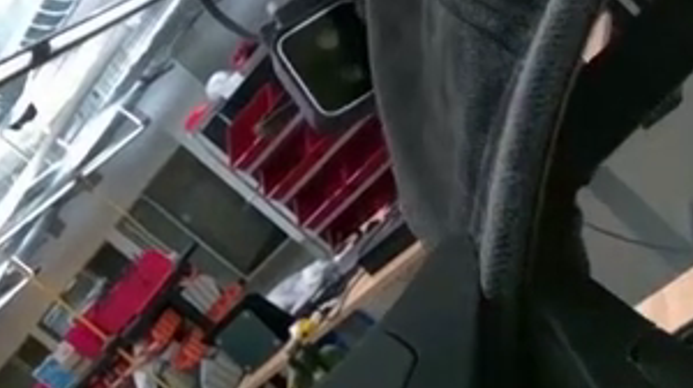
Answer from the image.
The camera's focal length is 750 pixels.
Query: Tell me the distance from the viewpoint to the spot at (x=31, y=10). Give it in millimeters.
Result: About 4870mm
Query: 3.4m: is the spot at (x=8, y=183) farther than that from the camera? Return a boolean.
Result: True
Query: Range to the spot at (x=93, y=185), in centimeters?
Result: About 582.1cm
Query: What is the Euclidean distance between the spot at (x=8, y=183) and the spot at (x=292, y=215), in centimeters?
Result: About 205.0cm
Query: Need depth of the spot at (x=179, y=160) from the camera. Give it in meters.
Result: About 5.973m
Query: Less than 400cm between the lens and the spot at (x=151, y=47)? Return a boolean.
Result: False
